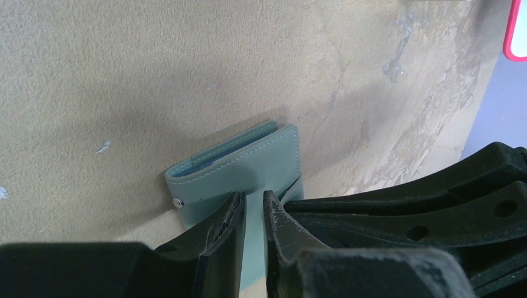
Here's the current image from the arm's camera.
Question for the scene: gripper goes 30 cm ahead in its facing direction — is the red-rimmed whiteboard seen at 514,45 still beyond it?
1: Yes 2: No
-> 2
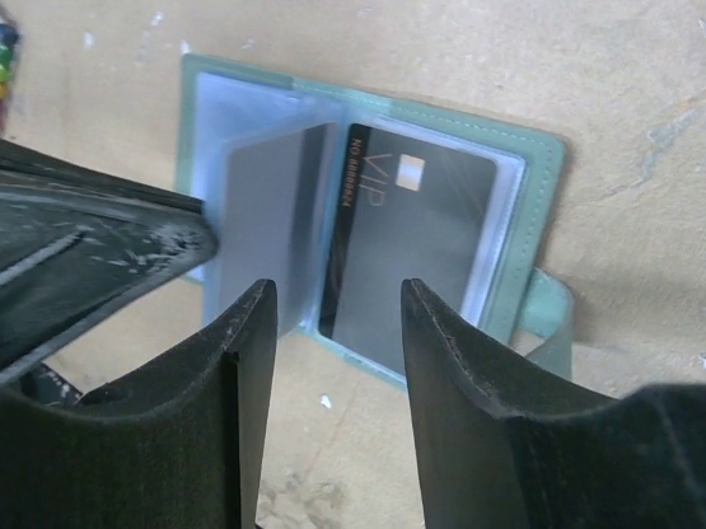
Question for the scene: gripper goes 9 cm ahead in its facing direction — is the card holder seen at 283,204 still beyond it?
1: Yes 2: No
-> 2
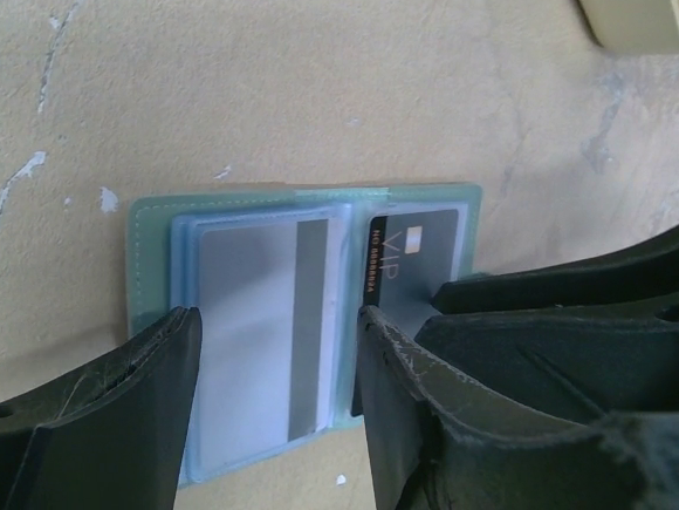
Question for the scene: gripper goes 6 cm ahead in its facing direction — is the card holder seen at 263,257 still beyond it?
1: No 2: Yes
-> 1
